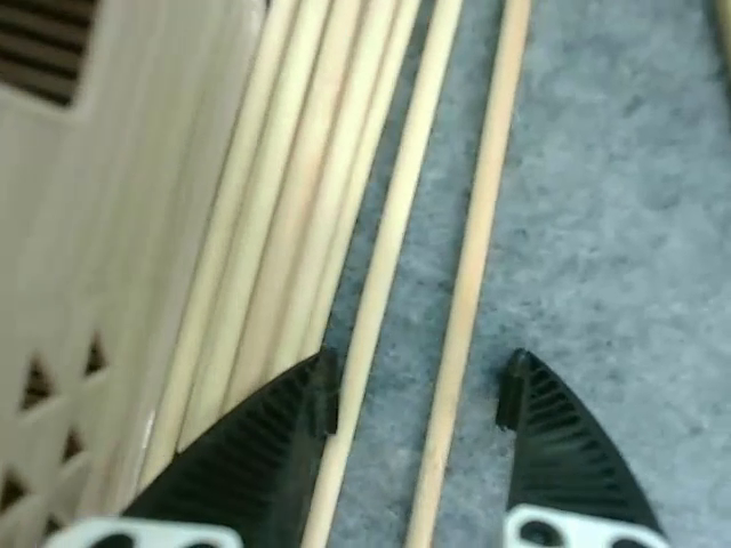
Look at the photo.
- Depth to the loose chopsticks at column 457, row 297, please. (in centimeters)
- about 11.8 cm
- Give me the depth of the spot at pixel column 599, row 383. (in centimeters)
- about 12.2 cm
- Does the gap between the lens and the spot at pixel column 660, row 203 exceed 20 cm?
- no
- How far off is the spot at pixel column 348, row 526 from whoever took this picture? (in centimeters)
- about 12.7 cm
